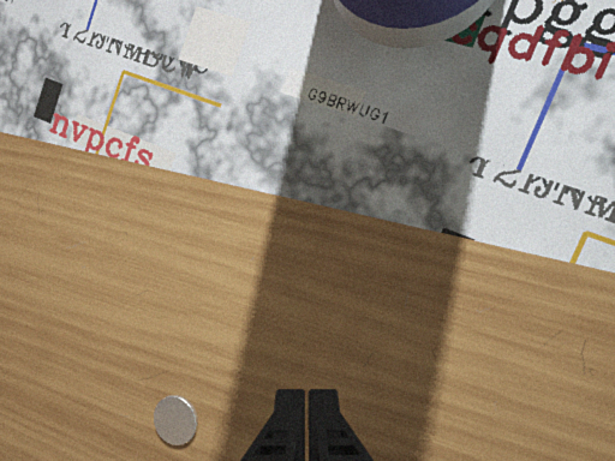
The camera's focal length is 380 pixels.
Any idea how far pixel (162, 286) is from the coin at (175, 419)? Round it. Write numbers in words.
Six centimetres
What depth does the camera see the coin at (175, 419) at? Round it. Write numbers in words.
Seventeen centimetres
Okay, how far behind pixel (477, 306) does pixel (45, 280) sit? Round it. Write numbers in words.
Five centimetres
Say the depth of pixel (221, 102). Round it. Write numbers in words.
Seventeen centimetres
Camera distance of pixel (452, 215)? Round it. Write numbers in words.
Fourteen centimetres
How much distance separates the camera from pixel (162, 286)? Round it. Write numbers in words.
Eighteen centimetres
what depth is pixel (458, 304) at
Round it. Write numbers in words.
Fourteen centimetres
